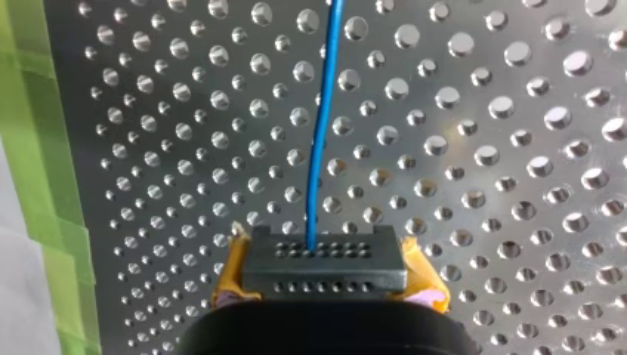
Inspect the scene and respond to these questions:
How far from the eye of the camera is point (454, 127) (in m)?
0.179

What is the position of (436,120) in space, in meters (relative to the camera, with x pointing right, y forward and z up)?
(0.049, 0.180, 0.028)

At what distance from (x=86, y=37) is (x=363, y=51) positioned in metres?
0.137

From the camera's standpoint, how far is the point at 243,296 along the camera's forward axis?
4.33 inches

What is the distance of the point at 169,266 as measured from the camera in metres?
0.269

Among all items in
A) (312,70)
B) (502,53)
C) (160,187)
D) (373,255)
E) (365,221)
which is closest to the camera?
(373,255)

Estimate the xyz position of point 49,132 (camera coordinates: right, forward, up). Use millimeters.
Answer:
(-150, 252, 33)

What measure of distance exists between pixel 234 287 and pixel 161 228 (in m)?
0.163

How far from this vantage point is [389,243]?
0.116 m

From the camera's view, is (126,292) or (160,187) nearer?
(160,187)

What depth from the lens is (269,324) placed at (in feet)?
0.257

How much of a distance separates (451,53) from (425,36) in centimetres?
1.2

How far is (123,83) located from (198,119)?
0.042m

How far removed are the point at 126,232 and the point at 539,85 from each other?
0.756 feet

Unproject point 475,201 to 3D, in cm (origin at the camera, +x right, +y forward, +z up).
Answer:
(6.8, 19.1, -0.5)

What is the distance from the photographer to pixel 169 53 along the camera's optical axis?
20.6cm

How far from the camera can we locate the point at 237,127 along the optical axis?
213 mm

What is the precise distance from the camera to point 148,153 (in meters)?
0.237

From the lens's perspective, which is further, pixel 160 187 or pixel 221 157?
pixel 160 187

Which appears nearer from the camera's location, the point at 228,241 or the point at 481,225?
the point at 481,225

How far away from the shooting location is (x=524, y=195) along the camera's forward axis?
18.2 centimetres

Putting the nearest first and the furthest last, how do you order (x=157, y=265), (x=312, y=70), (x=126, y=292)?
(x=312, y=70) → (x=157, y=265) → (x=126, y=292)
